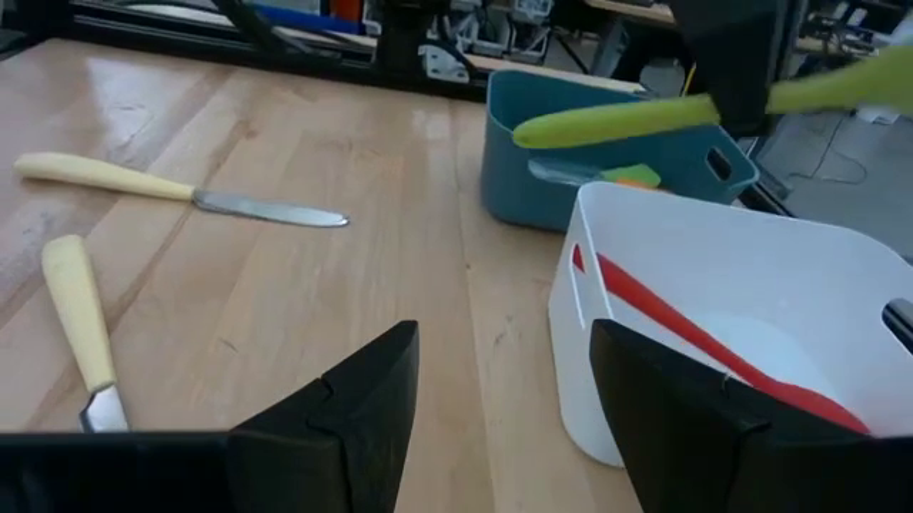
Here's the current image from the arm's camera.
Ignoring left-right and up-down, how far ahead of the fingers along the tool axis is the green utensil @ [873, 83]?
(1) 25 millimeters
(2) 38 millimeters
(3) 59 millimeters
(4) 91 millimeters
(3)
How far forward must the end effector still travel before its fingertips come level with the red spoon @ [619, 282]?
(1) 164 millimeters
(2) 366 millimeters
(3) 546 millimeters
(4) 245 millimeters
(1)
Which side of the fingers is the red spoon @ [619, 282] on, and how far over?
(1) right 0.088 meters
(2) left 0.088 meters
(1)
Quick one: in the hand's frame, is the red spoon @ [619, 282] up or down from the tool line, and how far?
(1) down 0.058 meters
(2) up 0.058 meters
(1)
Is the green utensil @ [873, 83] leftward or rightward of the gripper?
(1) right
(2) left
(1)
